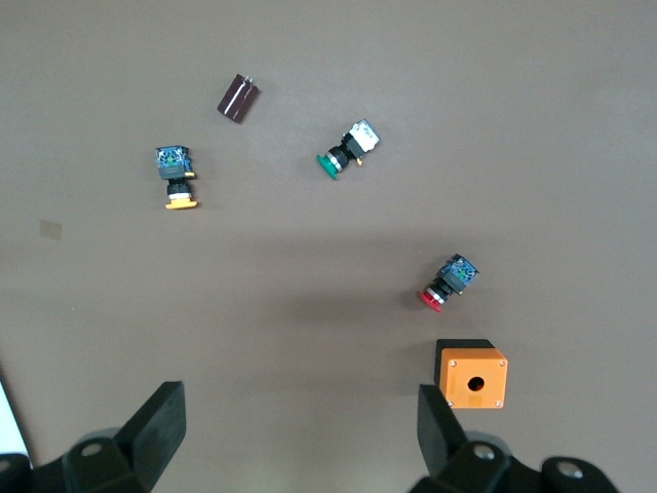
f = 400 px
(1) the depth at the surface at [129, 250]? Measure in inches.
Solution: 21.6 in.
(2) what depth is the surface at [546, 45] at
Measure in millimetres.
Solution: 491 mm.
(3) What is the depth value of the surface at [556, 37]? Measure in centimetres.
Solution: 48.9 cm.
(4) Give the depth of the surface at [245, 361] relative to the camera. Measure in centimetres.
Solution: 58.0 cm.
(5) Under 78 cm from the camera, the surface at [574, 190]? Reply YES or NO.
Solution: YES.
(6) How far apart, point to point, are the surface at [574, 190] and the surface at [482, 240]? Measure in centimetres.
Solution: 13.6 cm.
